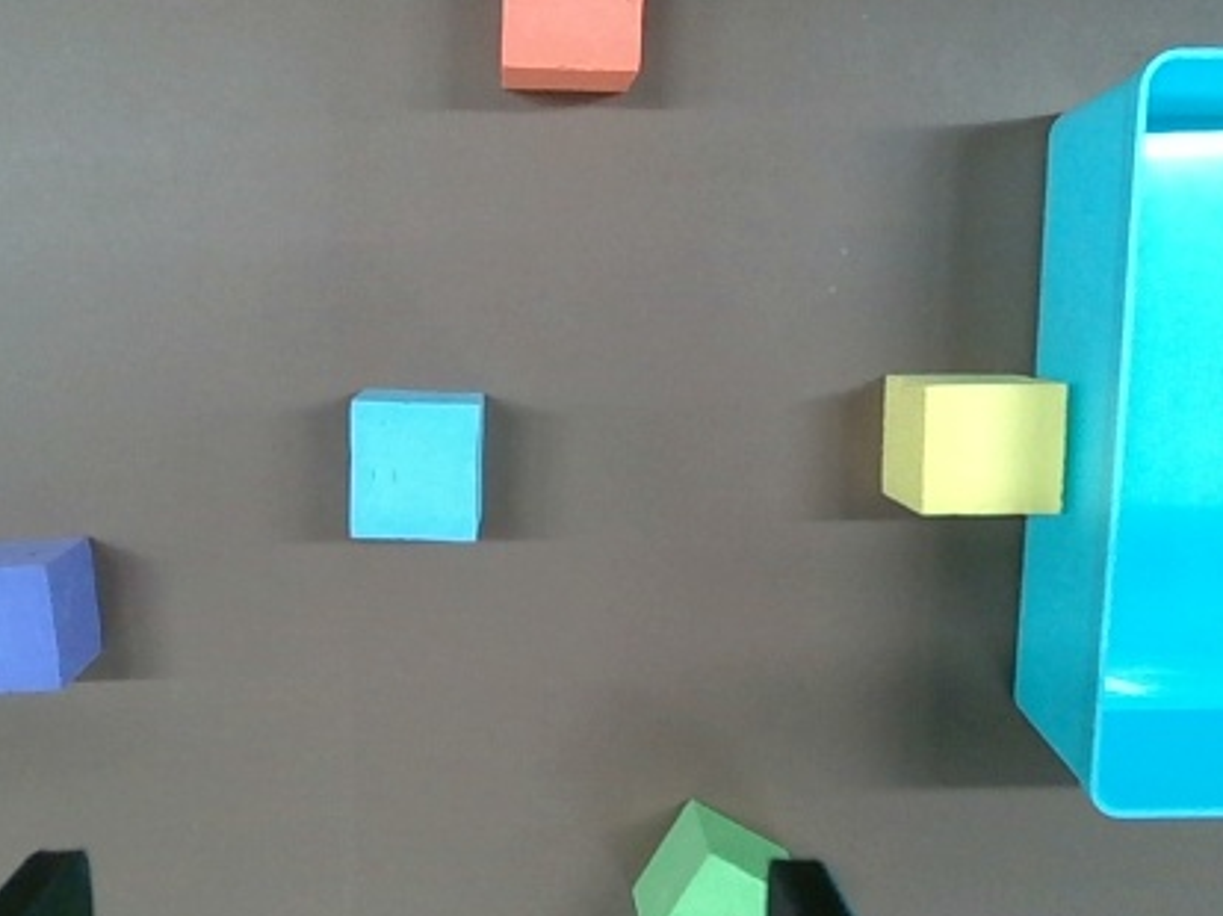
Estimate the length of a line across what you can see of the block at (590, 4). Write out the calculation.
Physical size: about 5.9 cm
Edges: (503, 4), (642, 4)
Size in pixels = 642 - 503 = 139 px
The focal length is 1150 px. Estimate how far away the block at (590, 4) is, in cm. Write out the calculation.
Depth = focal length * physical size / size in pixels = 1150 * 5.9 / 139 = 48.8 cm
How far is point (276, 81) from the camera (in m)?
0.542
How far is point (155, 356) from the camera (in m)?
0.563
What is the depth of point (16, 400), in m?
0.566
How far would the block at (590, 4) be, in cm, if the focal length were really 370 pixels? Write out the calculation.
Depth = focal length * physical size / size in pixels = 370 * 5.9 / 139 = 15.7 cm
